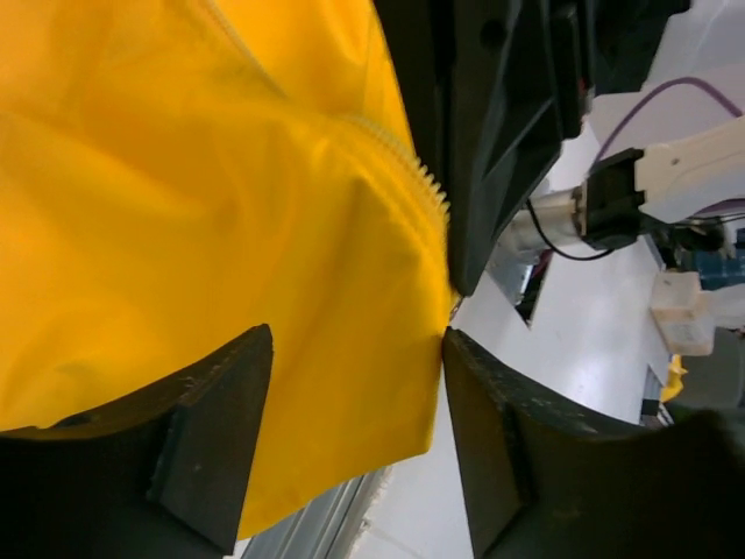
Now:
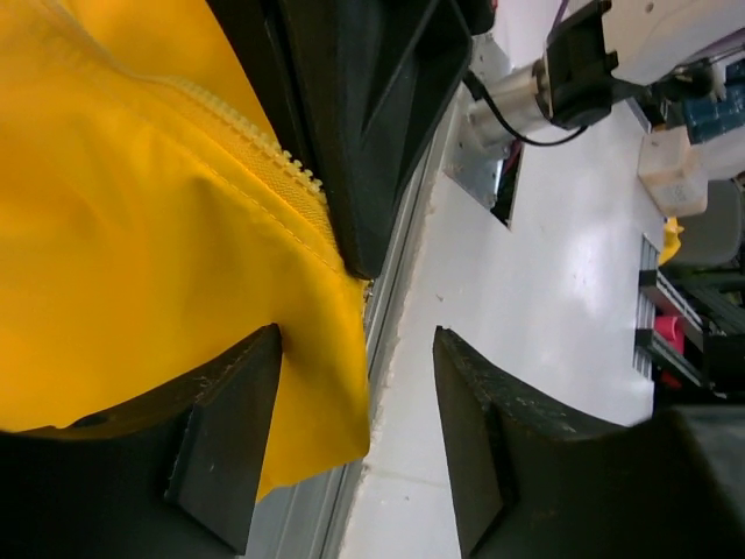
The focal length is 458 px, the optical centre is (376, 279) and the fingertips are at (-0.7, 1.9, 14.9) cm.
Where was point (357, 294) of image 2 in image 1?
[449, 304]
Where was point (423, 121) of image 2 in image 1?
[519, 190]
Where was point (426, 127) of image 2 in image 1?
[520, 195]
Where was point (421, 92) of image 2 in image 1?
[519, 171]
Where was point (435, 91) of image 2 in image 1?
[531, 171]
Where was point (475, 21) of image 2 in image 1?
[567, 128]
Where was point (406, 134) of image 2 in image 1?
[505, 197]
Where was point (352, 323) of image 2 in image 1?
[441, 326]
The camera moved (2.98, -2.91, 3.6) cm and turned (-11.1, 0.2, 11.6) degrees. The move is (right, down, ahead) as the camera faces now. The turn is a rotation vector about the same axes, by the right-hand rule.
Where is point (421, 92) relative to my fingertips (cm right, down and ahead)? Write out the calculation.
Same point in image 1: (519, 171)
Lens distortion: small
With the camera's turn undone = (519, 171) rotated by (11.1, -0.2, -11.6) degrees = (492, 43)
Parallax in x = 492 - 421 = 71 px
Pixels from centre = 492 - 376 = 116 px
Depth = (focal length · move right - pixels from centre · move ahead) / parallax = (458 · 2.98 - 116 · 3.6) / 71 = (1364.84 - 417.6) / 71 = 947.24 / 71 = 13.3 cm
Right of the camera = (x - centre x) · depth / focal length = (421 - 376) · 13.3 / 458 = 1.3 cm
Down from the camera = (y - centre y) · depth / focal length = (92 - 279) · 13.3 / 458 = -5.4 cm
From the fingertips = (right, down, depth) - fingertips = (1.3, -5.4, 13.3) - (-0.7, 1.9, 14.9) = (2.0, -7.3, -1.6) cm
Between the fingers? no
